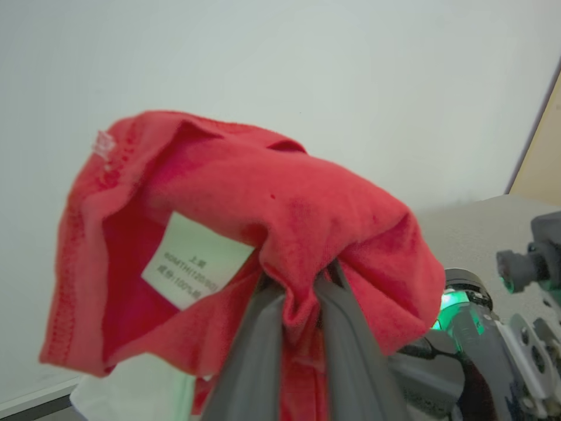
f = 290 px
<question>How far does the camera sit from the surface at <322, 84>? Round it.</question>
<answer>~62 centimeters</answer>
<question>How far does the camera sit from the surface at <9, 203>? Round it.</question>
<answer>~41 centimeters</answer>
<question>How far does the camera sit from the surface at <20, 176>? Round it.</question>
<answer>~41 centimeters</answer>
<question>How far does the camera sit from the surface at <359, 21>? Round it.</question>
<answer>~61 centimeters</answer>
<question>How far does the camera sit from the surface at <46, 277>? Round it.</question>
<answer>~47 centimeters</answer>
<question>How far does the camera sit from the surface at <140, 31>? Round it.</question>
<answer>~42 centimeters</answer>
